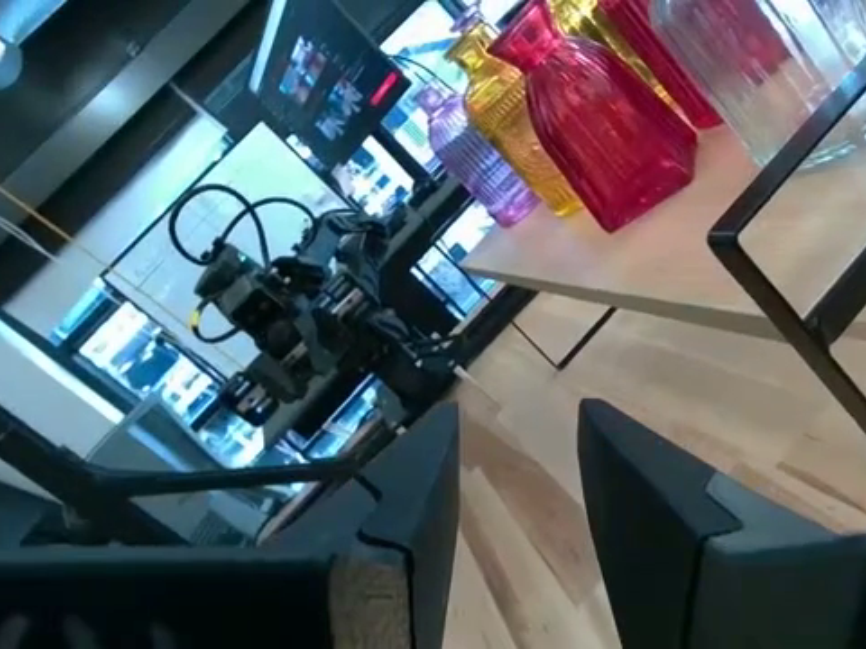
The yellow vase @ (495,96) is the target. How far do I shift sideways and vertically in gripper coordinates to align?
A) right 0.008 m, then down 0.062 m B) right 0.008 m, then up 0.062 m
B
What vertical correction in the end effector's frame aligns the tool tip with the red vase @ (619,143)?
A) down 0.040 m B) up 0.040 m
B
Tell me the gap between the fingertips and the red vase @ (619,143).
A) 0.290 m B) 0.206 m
B
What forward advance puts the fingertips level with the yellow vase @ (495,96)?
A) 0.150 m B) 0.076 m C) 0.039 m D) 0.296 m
D
